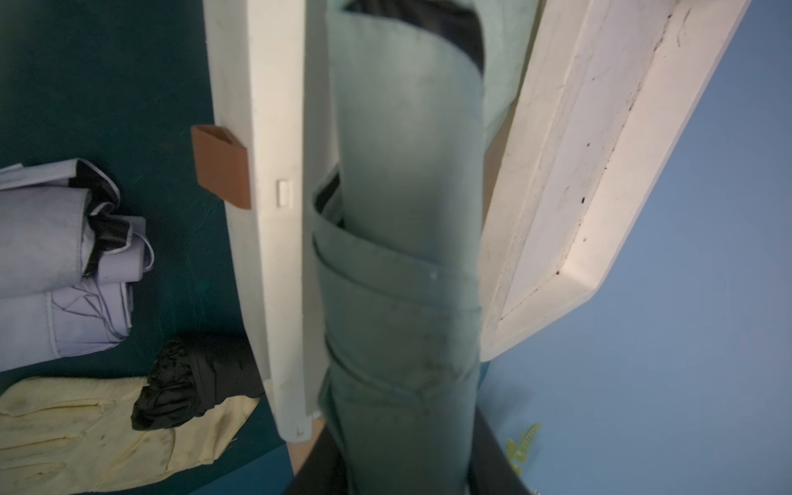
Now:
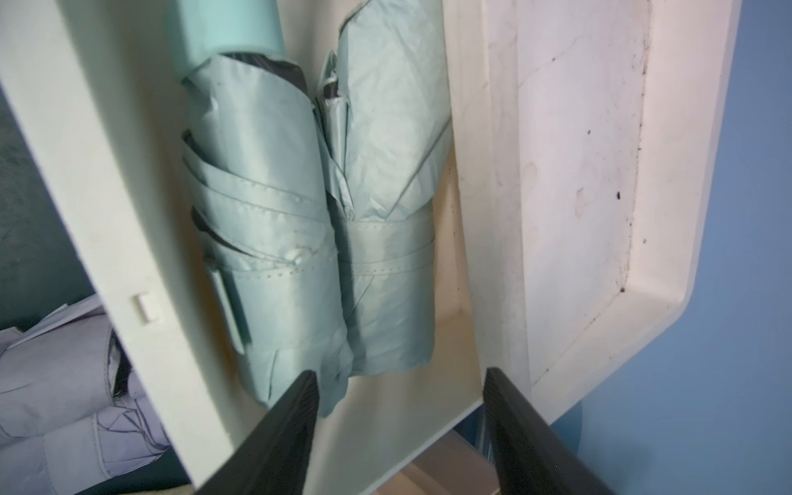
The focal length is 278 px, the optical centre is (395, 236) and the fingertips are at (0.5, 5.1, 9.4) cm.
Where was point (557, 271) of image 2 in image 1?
[535, 246]
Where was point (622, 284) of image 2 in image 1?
[558, 268]
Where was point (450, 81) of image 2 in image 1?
[528, 70]
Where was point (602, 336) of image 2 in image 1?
[540, 302]
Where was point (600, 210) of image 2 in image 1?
[570, 207]
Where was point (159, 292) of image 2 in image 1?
[296, 182]
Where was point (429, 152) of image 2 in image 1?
[491, 124]
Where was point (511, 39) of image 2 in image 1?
[589, 56]
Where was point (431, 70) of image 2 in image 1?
[516, 53]
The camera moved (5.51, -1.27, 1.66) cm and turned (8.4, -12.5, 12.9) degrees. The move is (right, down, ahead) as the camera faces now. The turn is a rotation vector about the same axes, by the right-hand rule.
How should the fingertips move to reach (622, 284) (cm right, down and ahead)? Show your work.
Match in image 1: (558, 268)
Lens distortion: small
Corrected for the turn = (558, 268) rotated by (-8.4, 12.5, -12.9) degrees = (667, 267)
Disparity in x = 667 - 622 = 45 px
Pixels from centre = 667 - 395 = 272 px
Depth = (focal length * move right - pixels from centre * move ahead) / disparity = (278 * 5.51 - 272 * 1.66) / 45 = (1531.78 - 451.52) / 45 = 1080.26 / 45 = 24.0 cm
Right of the camera ~ 19.6 cm
Down from the camera ~ 3.9 cm
From the fingertips = (right, down, depth) - fingertips = (19.6, 3.9, 24.0) - (0.5, 5.1, 9.4) = (19.1, -1.2, 14.6) cm
Is that point where the fingertips would close? no
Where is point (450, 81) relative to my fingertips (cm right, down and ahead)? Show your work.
Match in image 1: (528, 70)
Lens distortion: small
Corrected for the turn = (528, 70) rotated by (-8.4, 12.5, -12.9) degrees = (556, 73)
Disparity in x = 556 - 450 = 106 px
Pixels from centre = 556 - 395 = 161 px
Depth = (focal length * move right - pixels from centre * move ahead) / disparity = (278 * 5.51 - 161 * 1.66) / 106 = (1531.78 - 267.26) / 106 = 1264.52 / 106 = 11.9 cm
Right of the camera ~ 2.4 cm
Down from the camera ~ -6.2 cm
From the fingertips = (right, down, depth) - fingertips = (2.4, -6.2, 11.9) - (0.5, 5.1, 9.4) = (1.9, -11.3, 2.5) cm
Is that point where the fingertips would close? no
